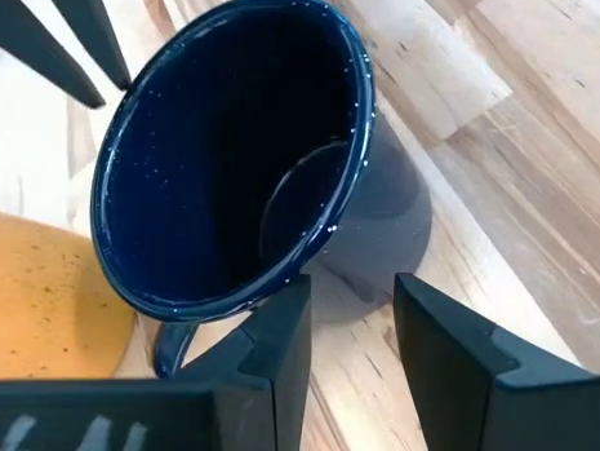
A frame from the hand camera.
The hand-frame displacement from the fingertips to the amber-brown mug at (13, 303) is 5.5 inches to the left, 1.5 inches down and 2.2 inches forward.
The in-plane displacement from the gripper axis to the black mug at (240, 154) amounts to 1.7 inches to the left and 0.8 inches up.
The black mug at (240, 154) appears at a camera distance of 6.8 inches.
